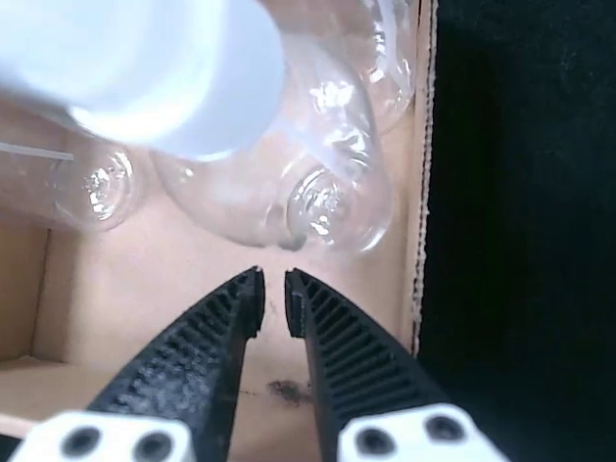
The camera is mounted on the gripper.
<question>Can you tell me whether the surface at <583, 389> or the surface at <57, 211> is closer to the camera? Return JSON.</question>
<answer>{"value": "surface at <583, 389>"}</answer>
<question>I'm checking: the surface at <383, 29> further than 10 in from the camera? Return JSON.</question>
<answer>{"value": false}</answer>
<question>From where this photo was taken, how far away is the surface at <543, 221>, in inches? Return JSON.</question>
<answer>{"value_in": 5.7}</answer>
